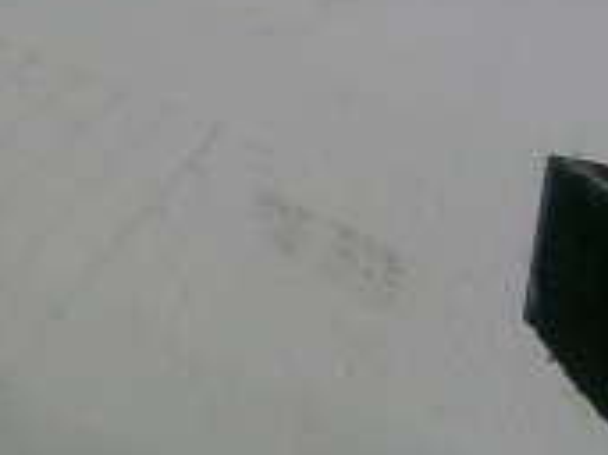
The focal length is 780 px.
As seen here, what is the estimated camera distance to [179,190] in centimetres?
23.9

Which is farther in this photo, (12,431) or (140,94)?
(140,94)

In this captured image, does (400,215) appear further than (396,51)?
No

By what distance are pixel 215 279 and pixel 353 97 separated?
0.104m

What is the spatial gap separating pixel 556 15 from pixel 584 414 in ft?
0.677

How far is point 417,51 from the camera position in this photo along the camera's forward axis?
0.318 m

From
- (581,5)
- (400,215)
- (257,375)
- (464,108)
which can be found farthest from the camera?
(581,5)

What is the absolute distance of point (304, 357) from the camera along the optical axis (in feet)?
0.670

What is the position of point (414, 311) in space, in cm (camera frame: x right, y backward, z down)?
(2.9, -22.2, 2.3)

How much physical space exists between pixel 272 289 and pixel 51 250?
0.063 m

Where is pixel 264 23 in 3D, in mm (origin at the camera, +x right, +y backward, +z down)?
(-17, -317, -84)

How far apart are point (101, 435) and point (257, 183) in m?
0.099

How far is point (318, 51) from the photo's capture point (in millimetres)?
308

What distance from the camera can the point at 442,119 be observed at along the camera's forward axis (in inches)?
11.32

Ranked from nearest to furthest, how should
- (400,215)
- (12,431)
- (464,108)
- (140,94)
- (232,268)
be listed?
(12,431)
(232,268)
(400,215)
(140,94)
(464,108)

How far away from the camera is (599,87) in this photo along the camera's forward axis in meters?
0.318

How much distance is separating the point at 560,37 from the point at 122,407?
25.0 centimetres

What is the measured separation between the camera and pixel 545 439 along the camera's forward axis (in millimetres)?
201

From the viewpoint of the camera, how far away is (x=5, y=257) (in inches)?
8.19

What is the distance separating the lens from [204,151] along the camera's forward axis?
25.4cm

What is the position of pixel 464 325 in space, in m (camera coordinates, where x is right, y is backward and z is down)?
(0.042, -0.221, 0.026)

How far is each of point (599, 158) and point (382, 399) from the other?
0.443ft
